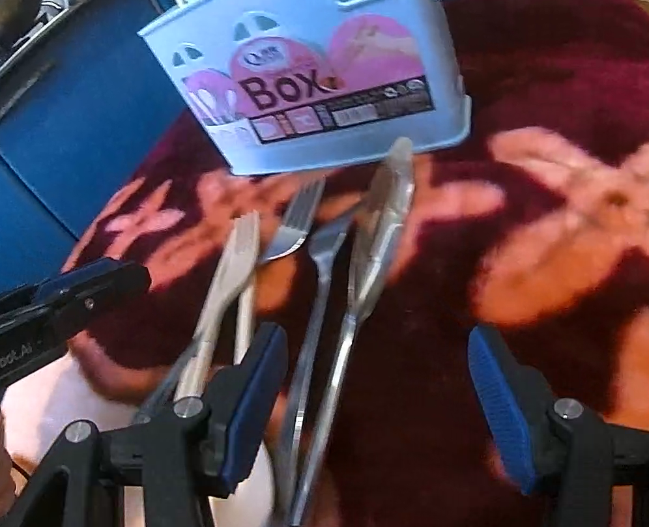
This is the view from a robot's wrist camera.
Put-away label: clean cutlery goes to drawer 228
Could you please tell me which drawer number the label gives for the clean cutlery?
Drawer 228

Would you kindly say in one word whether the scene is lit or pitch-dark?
Lit

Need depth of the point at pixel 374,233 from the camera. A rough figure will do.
196 mm

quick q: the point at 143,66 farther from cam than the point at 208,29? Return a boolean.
true

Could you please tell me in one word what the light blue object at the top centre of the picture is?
Box

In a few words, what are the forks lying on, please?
A dark red patterned cloth

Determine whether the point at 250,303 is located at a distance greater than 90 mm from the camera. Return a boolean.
true

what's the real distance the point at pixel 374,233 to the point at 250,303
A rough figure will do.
73 mm

